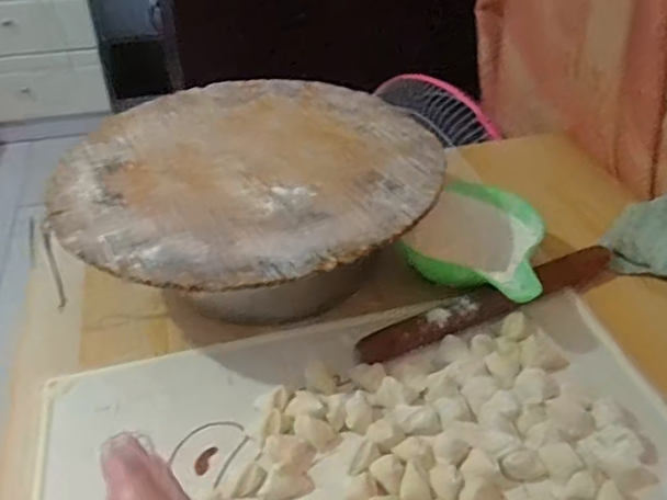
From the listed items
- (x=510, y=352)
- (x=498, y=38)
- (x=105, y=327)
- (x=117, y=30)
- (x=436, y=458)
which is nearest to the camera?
(x=436, y=458)

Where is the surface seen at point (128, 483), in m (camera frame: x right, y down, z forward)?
(-0.096, 0.109, 0.315)

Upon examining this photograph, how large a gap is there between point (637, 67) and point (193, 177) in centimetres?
50.6

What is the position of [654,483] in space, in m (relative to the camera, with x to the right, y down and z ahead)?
(0.236, 0.172, 0.496)

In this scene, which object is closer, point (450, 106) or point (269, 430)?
point (269, 430)

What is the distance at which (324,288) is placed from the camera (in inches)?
26.98

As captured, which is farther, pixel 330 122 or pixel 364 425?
pixel 330 122

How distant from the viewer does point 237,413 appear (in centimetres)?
56.4

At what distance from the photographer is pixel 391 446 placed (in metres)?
0.539

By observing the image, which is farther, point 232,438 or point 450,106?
point 450,106

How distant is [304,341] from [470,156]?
34.6 cm

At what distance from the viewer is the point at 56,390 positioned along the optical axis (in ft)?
1.928

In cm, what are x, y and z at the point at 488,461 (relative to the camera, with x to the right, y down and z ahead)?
(11.5, 15.7, 50.1)

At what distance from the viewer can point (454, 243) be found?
691mm

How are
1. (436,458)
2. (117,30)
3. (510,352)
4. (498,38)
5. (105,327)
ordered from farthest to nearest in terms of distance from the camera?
(117,30) → (498,38) → (105,327) → (510,352) → (436,458)

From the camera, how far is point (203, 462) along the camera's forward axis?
525 mm

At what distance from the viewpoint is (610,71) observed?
80.6cm

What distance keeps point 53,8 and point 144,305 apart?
151.3 cm

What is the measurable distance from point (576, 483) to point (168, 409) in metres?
0.331

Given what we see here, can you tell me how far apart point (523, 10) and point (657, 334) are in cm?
53.6

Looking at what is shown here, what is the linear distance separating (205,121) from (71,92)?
149.1cm

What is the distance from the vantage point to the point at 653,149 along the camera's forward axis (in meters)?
0.776

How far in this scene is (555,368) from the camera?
0.581m
